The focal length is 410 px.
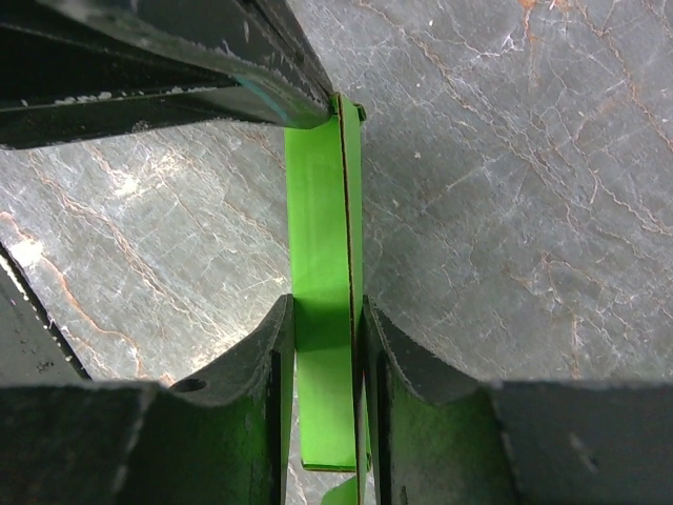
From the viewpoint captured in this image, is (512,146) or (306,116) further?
(512,146)

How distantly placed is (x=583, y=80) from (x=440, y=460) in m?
0.214

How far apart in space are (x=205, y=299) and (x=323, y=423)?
0.109m

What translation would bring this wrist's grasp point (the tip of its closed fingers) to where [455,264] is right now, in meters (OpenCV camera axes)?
(0.066, -0.012, 0.067)

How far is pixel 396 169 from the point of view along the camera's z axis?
209 millimetres

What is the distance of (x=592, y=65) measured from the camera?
7.80 inches

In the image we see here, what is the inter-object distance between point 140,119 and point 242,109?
0.077 ft

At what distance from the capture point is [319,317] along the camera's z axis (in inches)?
5.41

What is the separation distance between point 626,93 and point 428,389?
0.209 m

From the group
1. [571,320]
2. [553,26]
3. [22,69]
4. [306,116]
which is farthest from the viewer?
[571,320]

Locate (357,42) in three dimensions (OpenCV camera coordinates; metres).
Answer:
(0.011, -0.103, 0.199)

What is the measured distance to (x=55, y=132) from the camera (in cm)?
8.7

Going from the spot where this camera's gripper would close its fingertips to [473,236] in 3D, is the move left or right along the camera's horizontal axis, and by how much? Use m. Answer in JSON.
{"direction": "right", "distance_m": 0.074}

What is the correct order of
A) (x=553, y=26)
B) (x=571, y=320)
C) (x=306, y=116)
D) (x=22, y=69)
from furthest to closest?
(x=571, y=320) > (x=553, y=26) > (x=306, y=116) > (x=22, y=69)

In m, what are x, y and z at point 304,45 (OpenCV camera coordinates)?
(-0.007, -0.047, 0.093)

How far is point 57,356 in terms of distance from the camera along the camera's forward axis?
0.755 feet

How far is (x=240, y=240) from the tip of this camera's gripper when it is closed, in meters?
0.087

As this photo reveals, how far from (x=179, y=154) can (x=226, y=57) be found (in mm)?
162

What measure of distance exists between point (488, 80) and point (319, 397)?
16.8 cm

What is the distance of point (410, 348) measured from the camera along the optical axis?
0.095m

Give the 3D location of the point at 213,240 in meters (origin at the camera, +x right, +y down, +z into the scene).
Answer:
(-0.064, -0.007, 0.218)

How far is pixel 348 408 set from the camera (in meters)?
0.139

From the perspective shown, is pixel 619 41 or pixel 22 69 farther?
pixel 619 41

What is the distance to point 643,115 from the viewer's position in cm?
20.1

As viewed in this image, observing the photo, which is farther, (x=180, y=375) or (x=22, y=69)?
(x=180, y=375)

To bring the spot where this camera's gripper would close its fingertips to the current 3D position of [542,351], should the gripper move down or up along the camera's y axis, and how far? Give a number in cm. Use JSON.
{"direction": "down", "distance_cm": 3.6}

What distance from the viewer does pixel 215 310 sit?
0.224 meters
